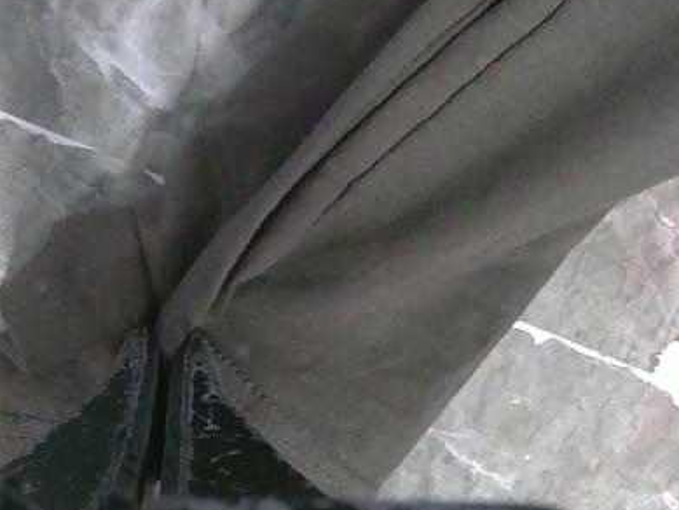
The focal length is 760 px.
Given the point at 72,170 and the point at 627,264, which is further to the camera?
the point at 627,264

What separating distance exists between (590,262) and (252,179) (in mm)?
89

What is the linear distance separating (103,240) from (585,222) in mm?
110

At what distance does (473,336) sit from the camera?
18.8 centimetres

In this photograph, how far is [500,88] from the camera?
0.537 feet

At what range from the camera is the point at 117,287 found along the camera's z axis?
150mm

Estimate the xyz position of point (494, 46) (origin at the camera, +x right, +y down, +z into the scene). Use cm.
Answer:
(3.0, -4.2, 15.9)

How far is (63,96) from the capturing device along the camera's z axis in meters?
0.14

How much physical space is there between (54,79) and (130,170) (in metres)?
0.02

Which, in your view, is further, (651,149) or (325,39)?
(651,149)

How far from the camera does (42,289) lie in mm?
147

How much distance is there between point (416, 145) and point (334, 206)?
0.02 meters

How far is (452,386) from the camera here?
19.2cm

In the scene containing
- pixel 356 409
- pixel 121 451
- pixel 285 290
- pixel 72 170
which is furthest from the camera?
pixel 356 409

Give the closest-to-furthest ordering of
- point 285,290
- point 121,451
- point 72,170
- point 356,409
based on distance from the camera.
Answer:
point 121,451 → point 72,170 → point 285,290 → point 356,409

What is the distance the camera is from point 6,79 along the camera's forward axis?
0.14m

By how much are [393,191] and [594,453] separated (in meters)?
0.10

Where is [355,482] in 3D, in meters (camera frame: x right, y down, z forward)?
(0.003, 0.058, 0.194)

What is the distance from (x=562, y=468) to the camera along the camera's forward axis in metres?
0.22

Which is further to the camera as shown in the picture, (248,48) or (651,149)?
(651,149)

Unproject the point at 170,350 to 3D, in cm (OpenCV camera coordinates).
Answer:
(-2.9, 1.6, 12.7)

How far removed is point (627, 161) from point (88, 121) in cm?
11.7

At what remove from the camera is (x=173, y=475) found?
0.255ft
